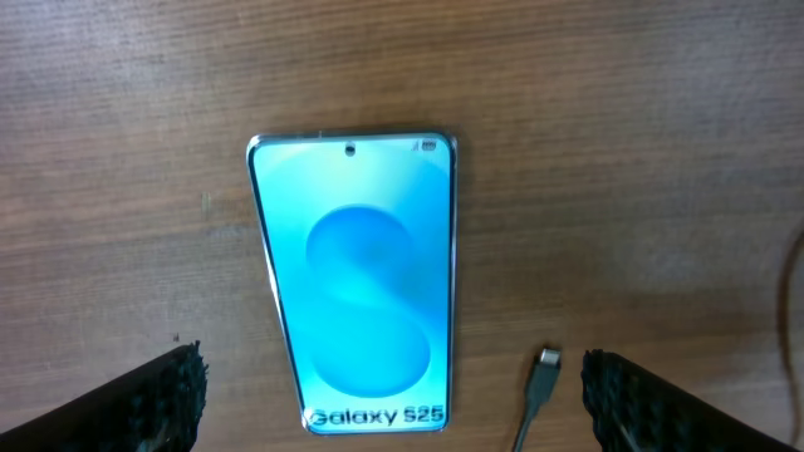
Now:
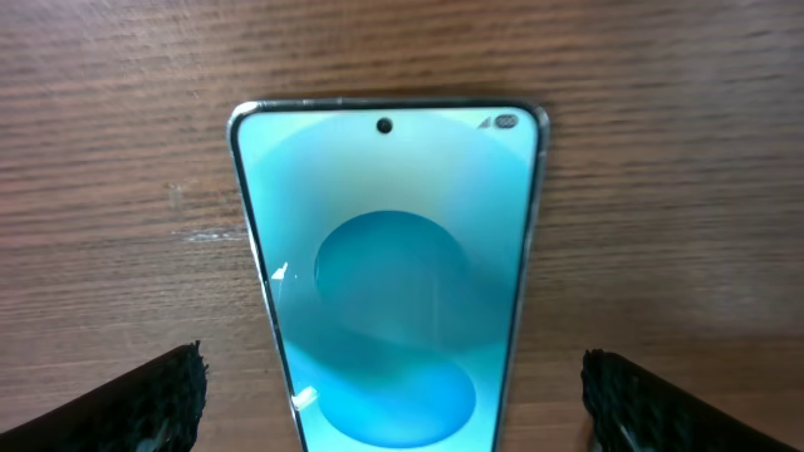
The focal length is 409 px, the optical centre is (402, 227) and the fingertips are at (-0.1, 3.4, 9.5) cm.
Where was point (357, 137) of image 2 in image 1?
[332, 158]
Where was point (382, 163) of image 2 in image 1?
[350, 175]
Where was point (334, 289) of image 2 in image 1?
[321, 265]
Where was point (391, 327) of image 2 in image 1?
[363, 293]
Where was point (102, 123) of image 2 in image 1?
[158, 154]
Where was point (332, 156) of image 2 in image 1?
[316, 171]
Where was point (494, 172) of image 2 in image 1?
[425, 180]
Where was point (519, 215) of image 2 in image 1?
[446, 209]
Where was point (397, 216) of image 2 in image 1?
[362, 211]
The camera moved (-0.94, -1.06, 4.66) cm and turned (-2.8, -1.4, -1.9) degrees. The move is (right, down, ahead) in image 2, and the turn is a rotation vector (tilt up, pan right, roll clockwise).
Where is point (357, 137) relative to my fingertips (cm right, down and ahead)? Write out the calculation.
In image 1: (332, 158)
Lens distortion: small
Without the rotation = (332, 158) rotated by (2.8, 1.4, 1.9) degrees = (344, 135)
Parallax in x = 344 - 357 = -13 px
Pixels from centre = 344 - 402 = -58 px
Depth = (focal length × move right - pixels from centre × move ahead) / parallax = (409 × (-0.94) - (-58) × 4.66) / (-13) = (-384.46 - (-270.28)) / (-13) = -114.18 / (-13) = 8.8 cm
Right of the camera = (x - centre x) × depth / focal length = (357 - 402) × 8.8 / 409 = -1.0 cm
Down from the camera = (y - centre y) × depth / focal length = (137 - 227) × 8.8 / 409 = -1.9 cm
From the fingertips = (right, down, depth) - fingertips = (-1.0, -1.9, 8.8) - (-0.1, 3.4, 9.5) = (-0.9, -5.3, -0.7) cm
Would closing now pinch that exact spot? no
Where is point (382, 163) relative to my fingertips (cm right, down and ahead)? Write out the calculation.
In image 1: (350, 175)
Lens distortion: small
Without the rotation = (350, 175) rotated by (2.8, 1.4, 1.9) degrees = (362, 153)
Parallax in x = 362 - 382 = -20 px
Pixels from centre = 362 - 402 = -40 px
Depth = (focal length × move right - pixels from centre × move ahead) / parallax = (409 × (-0.94) - (-40) × 4.66) / (-20) = (-384.46 - (-186.4)) / (-20) = -198.06 / (-20) = 9.9 cm
Right of the camera = (x - centre x) × depth / focal length = (382 - 402) × 9.9 / 409 = -0.5 cm
Down from the camera = (y - centre y) × depth / focal length = (163 - 227) × 9.9 / 409 = -1.5 cm
From the fingertips = (right, down, depth) - fingertips = (-0.5, -1.5, 9.9) - (-0.1, 3.4, 9.5) = (-0.4, -4.9, 0.4) cm
Would closing now pinch that exact spot? no
